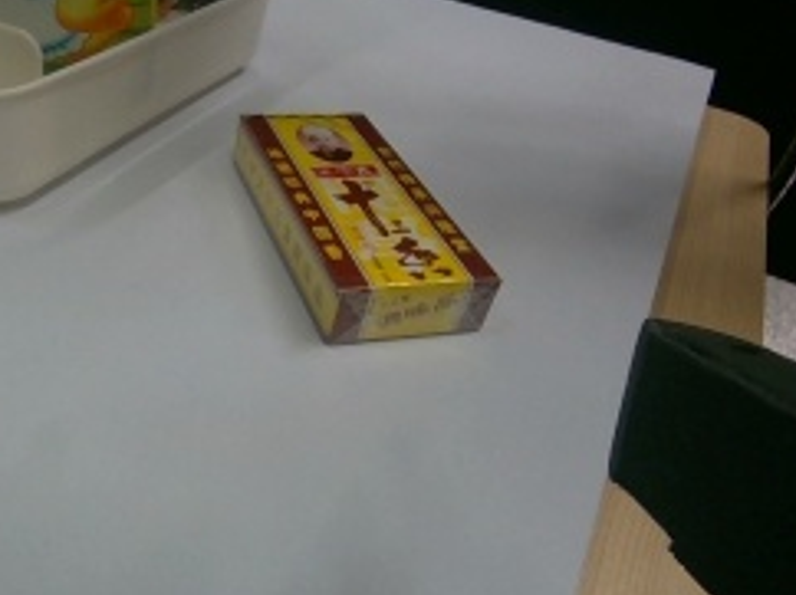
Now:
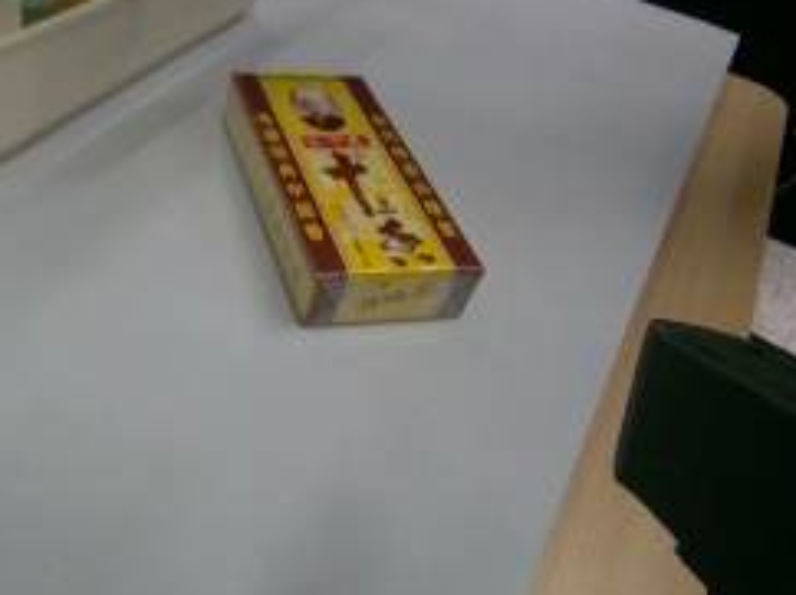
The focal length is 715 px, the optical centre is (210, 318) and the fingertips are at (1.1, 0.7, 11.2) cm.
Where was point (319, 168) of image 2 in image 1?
[332, 195]
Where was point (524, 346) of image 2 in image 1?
[546, 356]
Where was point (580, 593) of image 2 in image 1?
[628, 594]
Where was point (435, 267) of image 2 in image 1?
[453, 280]
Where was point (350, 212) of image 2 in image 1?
[366, 233]
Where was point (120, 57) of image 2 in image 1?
[133, 105]
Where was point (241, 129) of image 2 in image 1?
[253, 165]
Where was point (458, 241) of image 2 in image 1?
[473, 255]
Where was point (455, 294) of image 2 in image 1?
[474, 306]
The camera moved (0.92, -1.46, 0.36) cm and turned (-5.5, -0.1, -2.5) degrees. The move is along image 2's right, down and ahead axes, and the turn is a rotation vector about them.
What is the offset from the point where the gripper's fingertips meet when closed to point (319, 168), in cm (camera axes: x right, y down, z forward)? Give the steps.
Match in image 1: (332, 195)
Lens distortion: small
Corrected for the turn = (332, 195) rotated by (5.5, 0.1, 2.5) degrees = (343, 129)
Disparity in y = 129 - 168 = -39 px
Pixels from centre = 129 - 318 = -189 px
Depth = (focal length × move down - pixels from centre × move ahead) / disparity = (715 × (-1.46) - (-189) × 0.36) / (-39) = (-1043.9 - (-68.04)) / (-39) = -975.86 / (-39) = 25.0 cm
Right of the camera = (x - centre x) × depth / focal length = (319 - 210) × 25.0 / 715 = 3.8 cm
Down from the camera = (y - centre y) × depth / focal length = (168 - 318) × 25.0 / 715 = -5.2 cm
Offset = (right, down, depth) - fingertips = (3.8, -5.2, 25.0) - (1.1, 0.7, 11.2) = (2.7, -5.9, 13.8) cm
Between the fingers? no
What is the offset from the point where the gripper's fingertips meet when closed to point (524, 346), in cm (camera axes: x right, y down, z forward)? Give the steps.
Match in image 1: (546, 356)
Lens distortion: small
Corrected for the turn = (546, 356) rotated by (5.5, 0.1, 2.5) degrees = (547, 302)
Disparity in y = 302 - 346 = -44 px
Pixels from centre = 302 - 318 = -16 px
Depth = (focal length × move down - pixels from centre × move ahead) / disparity = (715 × (-1.46) - (-16) × 0.36) / (-44) = (-1043.9 - (-5.76)) / (-44) = -1038.14 / (-44) = 23.6 cm
Right of the camera = (x - centre x) × depth / focal length = (524 - 210) × 23.6 / 715 = 10.4 cm
Down from the camera = (y - centre y) × depth / focal length = (346 - 318) × 23.6 / 715 = 0.9 cm
Offset = (right, down, depth) - fingertips = (10.4, 0.9, 23.6) - (1.1, 0.7, 11.2) = (9.3, 0.2, 12.4) cm
Between the fingers? no
